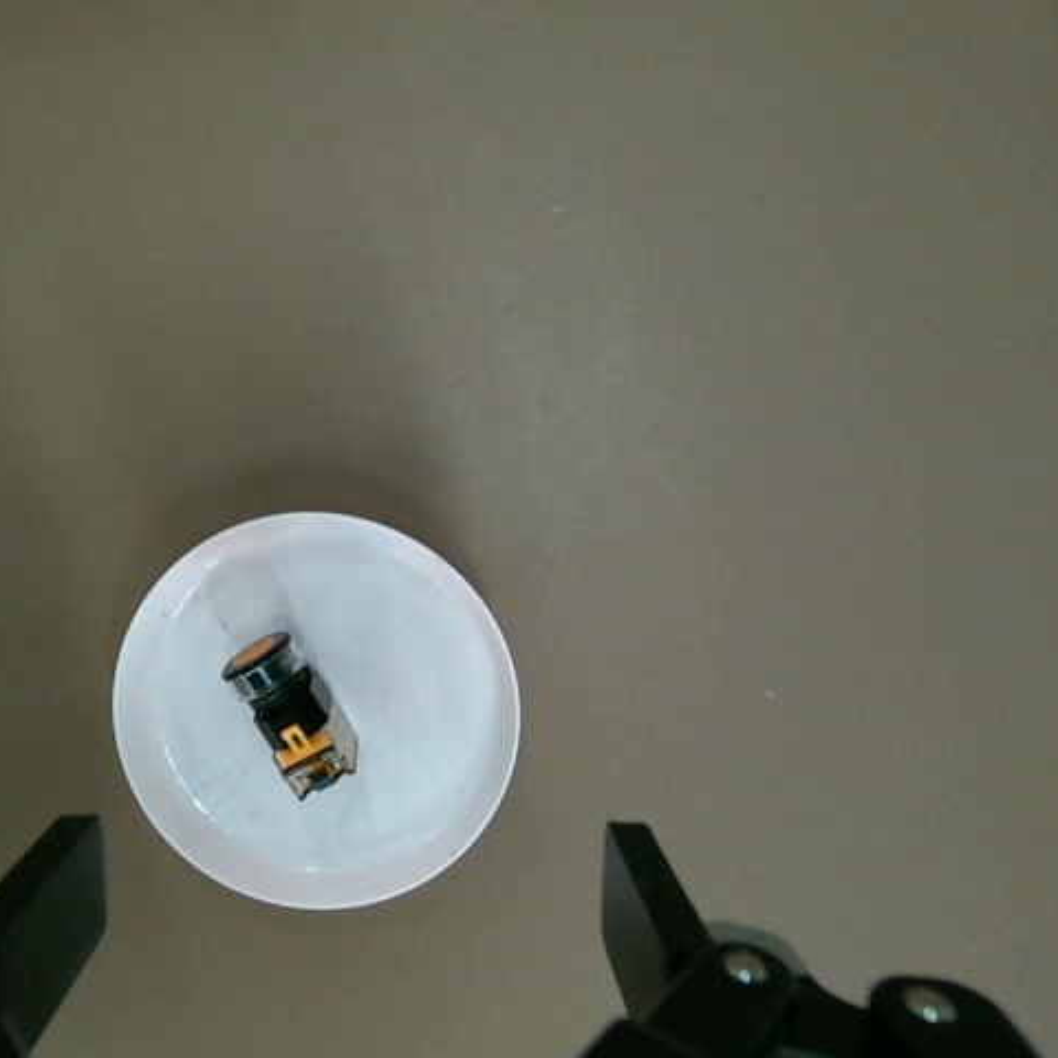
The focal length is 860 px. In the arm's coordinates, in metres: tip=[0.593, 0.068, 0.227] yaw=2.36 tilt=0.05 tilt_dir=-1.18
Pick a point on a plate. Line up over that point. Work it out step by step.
Plate: at (408, 651)
Going straight down, the gripper lands at: (412, 616)
Error right in the picture ≈ -0.002 m
Error up in the picture ≈ -0.016 m
Picture right, in the arm's axes = (cos(yaw), sin(yaw)) = (cos(2.36), sin(2.36)) = (-0.710, 0.704)
Picture up, in the arm's axes = (-sin(yaw), cos(yaw)) = (-0.704, -0.710)
Move = error right × picture right + error up × picture up = -0.002 × (-0.710, 0.704) + (-0.016) × (-0.704, -0.710) = (0.013, 0.010) m
Goal = tip + move = (0.593, 0.068) + (0.013, 0.010) = (0.606, 0.078) m
Length of the move = √(0.013² + 0.010²) = 0.016 m
Lined up to begin with (within 0.02 m)? 0.016 < 0.02, so yes
